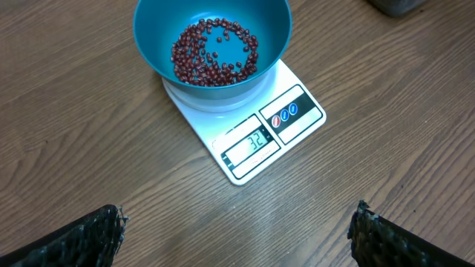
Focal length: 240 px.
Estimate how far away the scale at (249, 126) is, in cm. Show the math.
True span ≈ 15.0 cm
Edge pixels: (198, 136), (289, 69)
Span in the image = √((289 − 198)² + (136 − 69)²) = 113 px
Depth = focal length × true span ÷ span in the image = 240 × 15.0 ÷ 113 = 31.9 cm
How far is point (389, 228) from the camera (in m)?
0.074
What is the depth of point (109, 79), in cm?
34.2
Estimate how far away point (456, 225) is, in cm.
28.9
